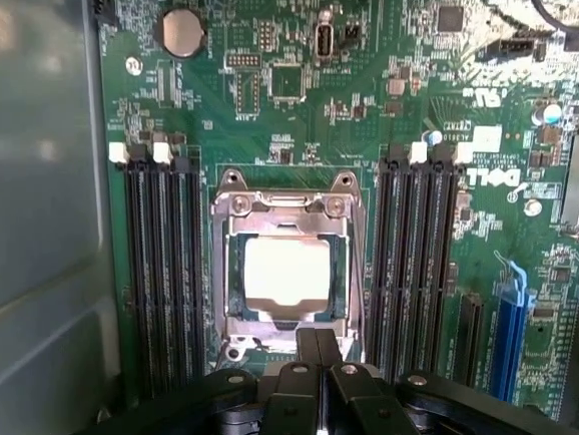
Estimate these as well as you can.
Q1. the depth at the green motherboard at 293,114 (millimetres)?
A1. Around 189 mm

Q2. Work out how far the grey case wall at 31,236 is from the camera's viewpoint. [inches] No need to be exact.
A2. Around 6 in

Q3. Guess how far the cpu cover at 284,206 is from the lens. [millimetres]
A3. Around 190 mm

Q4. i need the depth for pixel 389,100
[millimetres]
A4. Around 187 mm

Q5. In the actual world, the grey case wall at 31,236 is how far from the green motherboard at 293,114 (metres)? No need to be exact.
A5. Around 0.12 m

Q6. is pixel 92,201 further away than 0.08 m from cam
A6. Yes

